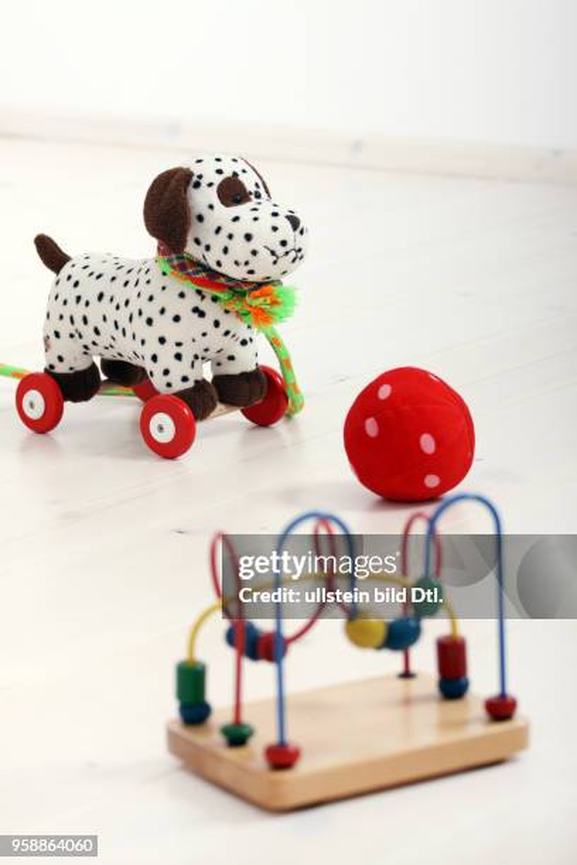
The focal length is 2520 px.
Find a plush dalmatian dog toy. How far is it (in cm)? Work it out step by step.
Location: (168, 306)
Endpoints: (64, 396), (273, 201)
Apparent size = sqrt((273 - 64)**2 + (396 - 201)**2) = 286 px
Real size ~ 26.0 cm
Distance from the camera = focal length * real size / apparent size = 2520 * 26.0 / 286 = 229.1 cm
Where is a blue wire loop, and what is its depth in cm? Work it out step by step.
Location: (280, 607)
Endpoints: (277, 742), (320, 510)
Apparent size = sqrt((320 - 277)**2 + (742 - 510)**2) = 236 px
Real size ~ 14.5 cm
Distance from the camera = focal length * real size / apparent size = 2520 * 14.5 / 236 = 154.8 cm
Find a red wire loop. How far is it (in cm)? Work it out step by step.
Location: (406, 568)
Endpoints: (406, 676), (422, 510)
Apparent size = sqrt((422 - 406)**2 + (676 - 510)**2) = 167 px
Real size ~ 11.0 cm
Distance from the camera = focal length * real size / apparent size = 2520 * 11.0 / 167 = 166.0 cm
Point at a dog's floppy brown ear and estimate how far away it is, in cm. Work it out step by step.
Location: (168, 208)
Endpoints: (168, 246), (170, 168)
Apparent size = sqrt((170 - 168)**2 + (246 - 168)**2) = 78 px
Real size ~ 6.9 cm
Distance from the camera = focal length * real size / apparent size = 2520 * 6.9 / 78 = 222.9 cm
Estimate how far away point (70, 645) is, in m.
1.840
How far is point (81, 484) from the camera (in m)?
2.228
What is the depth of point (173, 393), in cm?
229.9
